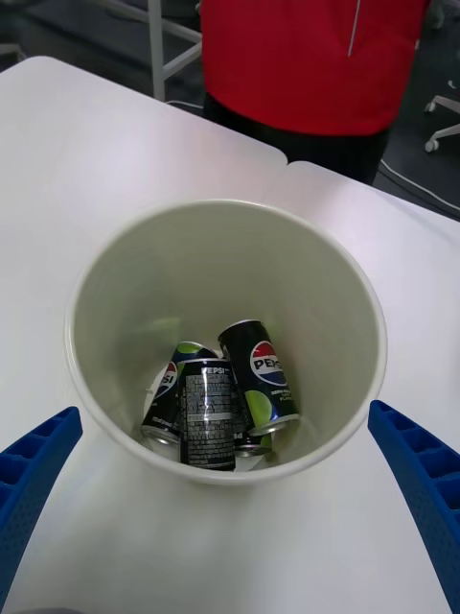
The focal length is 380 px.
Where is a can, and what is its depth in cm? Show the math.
Pixel: (267, 397)
Opposite edges: (237, 322), (276, 430)
Apparent span = √((276 - 237)² + (430 - 322)²) = 115 px
Actual span ≈ 10.9 cm
Distance = focal length × actual span / apparent span = 380 × 10.9 / 115 = 36.0 cm
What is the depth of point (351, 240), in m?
0.60
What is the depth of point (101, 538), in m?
0.36
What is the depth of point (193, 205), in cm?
29.2
